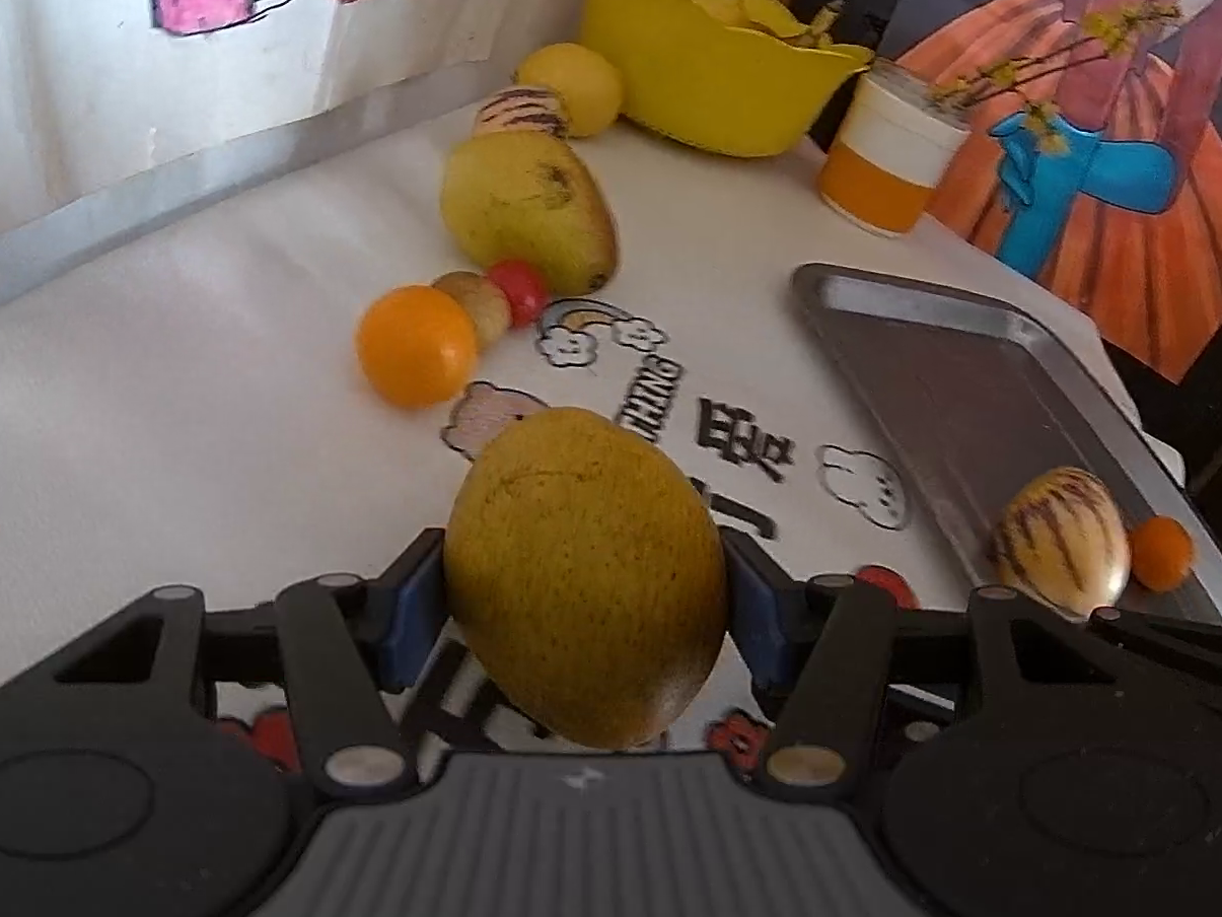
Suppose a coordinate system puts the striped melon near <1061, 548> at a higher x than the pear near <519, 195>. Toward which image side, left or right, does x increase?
right
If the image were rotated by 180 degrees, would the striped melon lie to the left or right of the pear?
left
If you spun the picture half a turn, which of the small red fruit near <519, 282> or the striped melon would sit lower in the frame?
the small red fruit
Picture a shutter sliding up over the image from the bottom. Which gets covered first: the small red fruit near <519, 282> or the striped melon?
the striped melon
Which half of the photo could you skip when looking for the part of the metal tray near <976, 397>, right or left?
left
